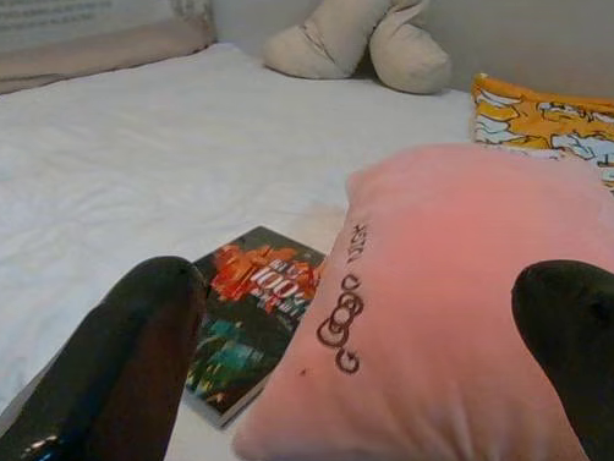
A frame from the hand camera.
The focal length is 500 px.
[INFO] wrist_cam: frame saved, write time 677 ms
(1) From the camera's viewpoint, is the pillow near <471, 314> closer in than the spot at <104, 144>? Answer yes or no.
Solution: yes
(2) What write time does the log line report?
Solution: The log line reports a write time of 677 ms.
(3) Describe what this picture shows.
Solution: Two dark gripper fingers are around a pink pillow with dark lettering on a white sheet, with a book beside it and a beige stuffed item and an orange patterned item further back.
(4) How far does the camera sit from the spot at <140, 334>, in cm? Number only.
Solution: 7.1
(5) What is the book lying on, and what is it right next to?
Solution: The book is lying on a white sheet, right next to a pink pillow.
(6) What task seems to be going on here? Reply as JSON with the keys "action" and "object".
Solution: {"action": "grasp or move", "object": "pink pillow"}
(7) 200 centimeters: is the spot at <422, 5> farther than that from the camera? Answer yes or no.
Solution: no
